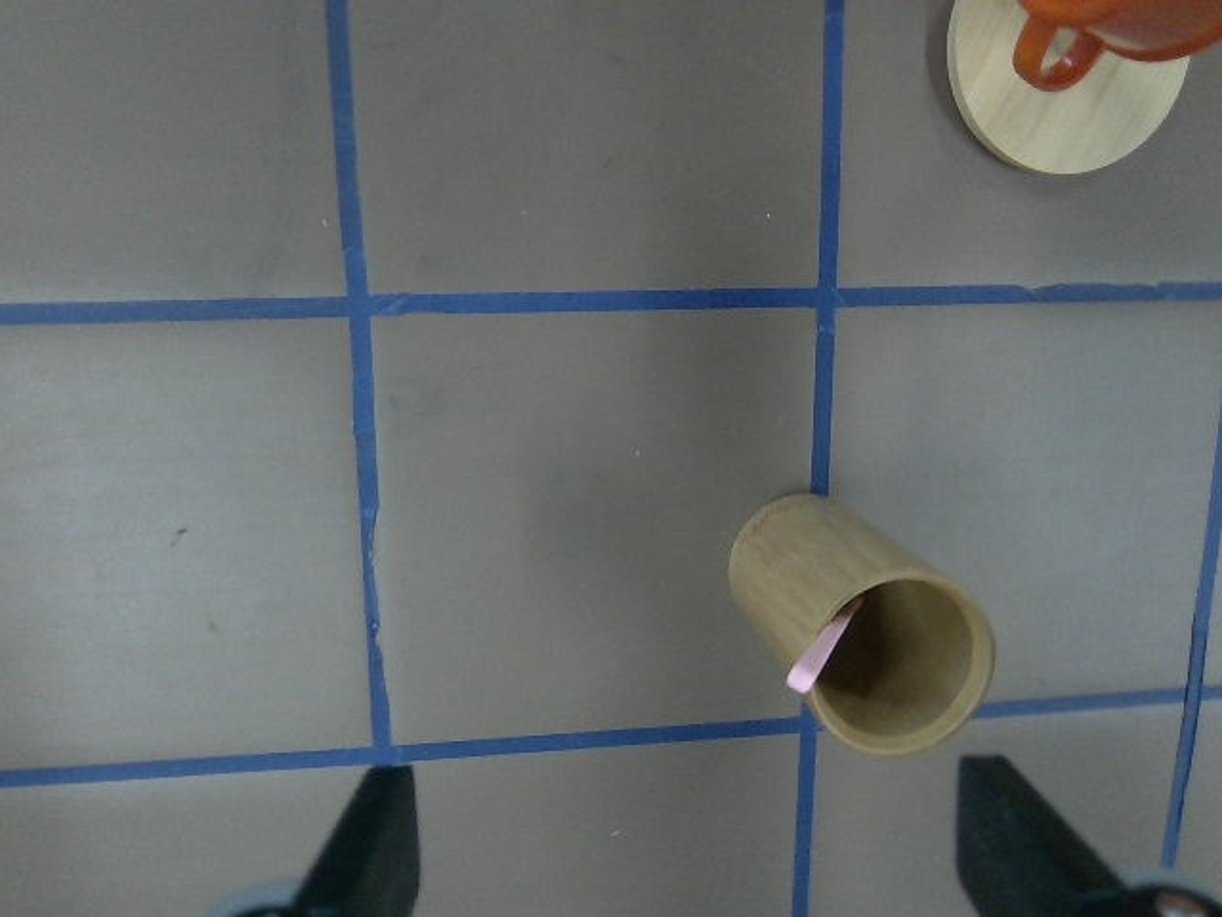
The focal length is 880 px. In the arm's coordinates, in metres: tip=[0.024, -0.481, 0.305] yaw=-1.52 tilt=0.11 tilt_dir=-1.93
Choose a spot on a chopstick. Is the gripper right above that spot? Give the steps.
Chopstick: at (823, 648)
Where the gripper would land: (578, 490)
Gap right in the image ≈ 0.094 m
Gap up in the image ≈ -0.050 m
Image right, in the arm's axes = (cos(yaw), sin(yaw)) = (cos(-1.52), sin(-1.52)) = (0.051, -0.999)
Image up, in the arm's axes = (-sin(yaw), cos(yaw)) = (0.999, 0.051)
Move = gap right × image right + gap up × image up = 0.094 × (0.051, -0.999) + (-0.050) × (0.999, 0.051) = (-0.045, -0.096) m
New position = tip + move = (0.024, -0.481) + (-0.045, -0.096) = (-0.021, -0.577) m
Length of the move = √((-0.045)² + (-0.096)²) = 0.106 m
Lined up (within 0.02 m)? 0.106 ≥ 0.02, so no
